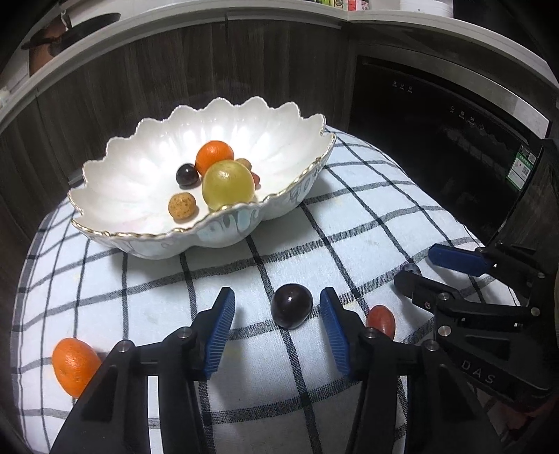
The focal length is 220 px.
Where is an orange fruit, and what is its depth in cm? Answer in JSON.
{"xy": [214, 155], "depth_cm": 20.3}
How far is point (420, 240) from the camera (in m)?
0.170
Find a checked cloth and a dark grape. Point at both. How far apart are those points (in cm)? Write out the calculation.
Checked cloth: pixel (245, 367), depth: about 11.3 cm
Dark grape: pixel (291, 310), depth: about 12.1 cm
Gap in the image plane: about 4.6 cm
Depth gap = 12.1 - 11.3 = 0.8 cm
Distance = sqrt(gap in the image plane^2 + depth gap^2) = sqrt(4.6^2 + 0.8^2) = 4.7 cm
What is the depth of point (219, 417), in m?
0.089
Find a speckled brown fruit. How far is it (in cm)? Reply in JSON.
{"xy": [182, 206], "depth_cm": 17.5}
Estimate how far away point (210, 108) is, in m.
0.277
